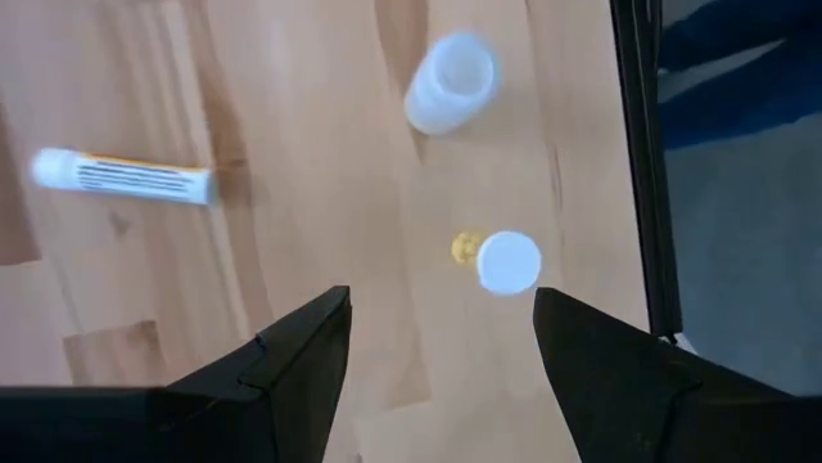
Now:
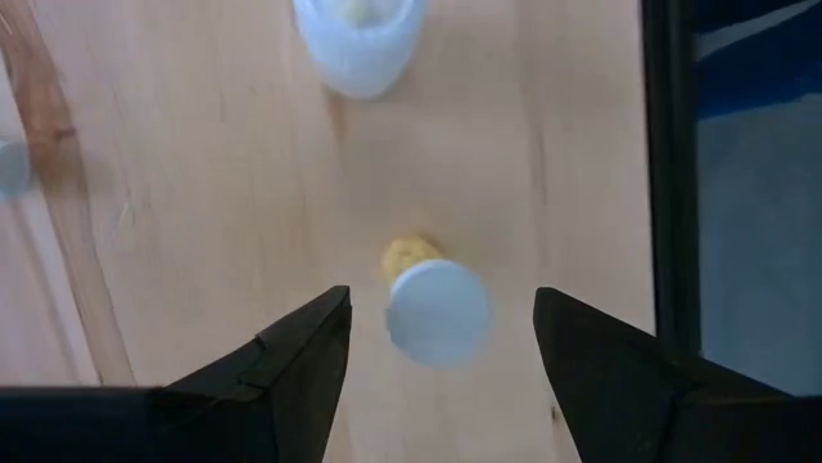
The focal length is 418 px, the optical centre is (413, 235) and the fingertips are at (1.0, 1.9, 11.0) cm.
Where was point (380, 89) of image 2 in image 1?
[451, 129]
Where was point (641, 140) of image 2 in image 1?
[625, 158]
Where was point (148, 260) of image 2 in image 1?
[289, 252]
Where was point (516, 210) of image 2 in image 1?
[541, 209]
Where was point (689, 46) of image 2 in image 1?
[654, 92]
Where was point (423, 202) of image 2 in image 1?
[477, 205]
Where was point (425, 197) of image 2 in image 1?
[479, 201]
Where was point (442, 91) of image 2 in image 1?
[490, 129]
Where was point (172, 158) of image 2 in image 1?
[309, 180]
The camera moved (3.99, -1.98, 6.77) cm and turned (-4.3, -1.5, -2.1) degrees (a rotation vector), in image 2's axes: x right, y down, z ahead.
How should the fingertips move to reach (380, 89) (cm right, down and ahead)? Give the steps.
In image 1: (451, 129)
Lens distortion: small
Without the rotation = (451, 129) rotated by (4.3, 1.5, 2.1) degrees = (468, 96)
Disparity in x = 468 − 380 = 88 px
Pixels from centre = 468 − 413 = 55 px
Depth = (focal length × move right − pixels from centre × move ahead) ÷ disparity = (418 × 3.99 − 55 × 6.77) ÷ 88 = (1667.82 − 372.35) ÷ 88 = 1295.47 ÷ 88 = 14.7 cm
Right of the camera = (x − centre x) × depth ÷ focal length = (380 − 413) × 14.7 ÷ 418 = -1.2 cm
Down from the camera = (y − centre y) × depth ÷ focal length = (89 − 235) × 14.7 ÷ 418 = -5.1 cm
From the fingertips = (right, down, depth) − fingertips = (-1.2, -5.1, 14.7) − (1.0, 1.9, 11.0) = (-2.2, -7.0, 3.7) cm
Between the fingers? no
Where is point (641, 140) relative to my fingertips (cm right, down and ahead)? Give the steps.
In image 1: (625, 158)
Lens distortion: small
Without the rotation = (625, 158) rotated by (4.3, 1.5, 2.1) degrees = (646, 132)
Disparity in y = 132 − 140 = -8 px, too small to triangulate
Depth by eye ≈ 17.6 cm
Right of the camera = (x − centre x) × depth ÷ focal length = (641 − 413) × 17.6 ÷ 418 = 9.6 cm
Down from the camera = (y − centre y) × depth ÷ focal length = (140 − 235) × 17.6 ÷ 418 = -4.0 cm
From the fingertips = (right, down, depth) − fingertips = (9.6, -4.0, 17.6) − (1.0, 1.9, 11.0) = (8.6, -5.9, 6.6) cm
Between the fingers? no
